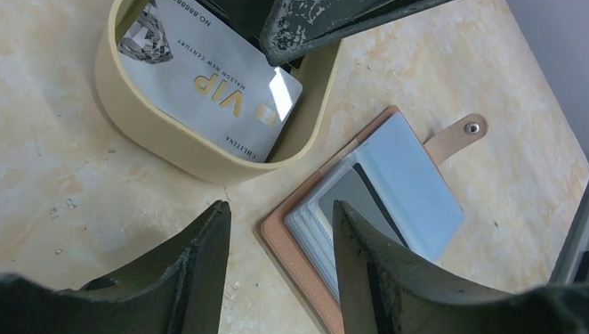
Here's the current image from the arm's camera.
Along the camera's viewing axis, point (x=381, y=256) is 9.2 cm out.
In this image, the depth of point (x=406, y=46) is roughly 33.5 cm.
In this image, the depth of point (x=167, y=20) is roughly 18.3 cm.
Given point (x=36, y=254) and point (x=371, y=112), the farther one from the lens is point (x=371, y=112).
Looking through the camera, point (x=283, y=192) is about 21.8 cm away.
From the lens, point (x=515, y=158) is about 40.4 cm away.
